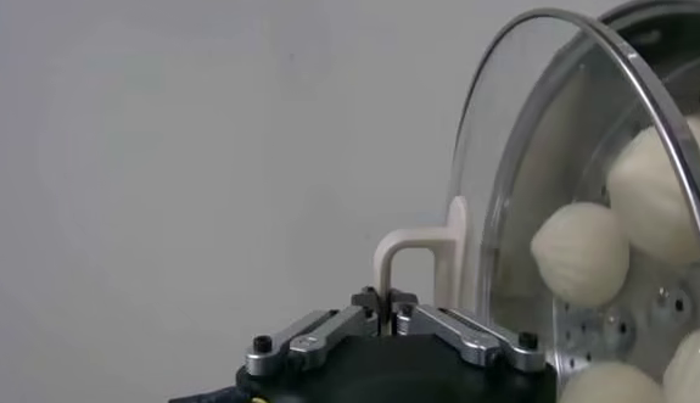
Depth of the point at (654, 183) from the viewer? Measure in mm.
195 mm
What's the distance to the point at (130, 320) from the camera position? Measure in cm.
61.7 cm
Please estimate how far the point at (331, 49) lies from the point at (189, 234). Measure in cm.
33.4 cm
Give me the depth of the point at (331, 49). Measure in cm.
53.9 cm
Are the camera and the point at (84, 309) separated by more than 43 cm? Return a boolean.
true
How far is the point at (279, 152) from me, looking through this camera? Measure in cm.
56.6 cm
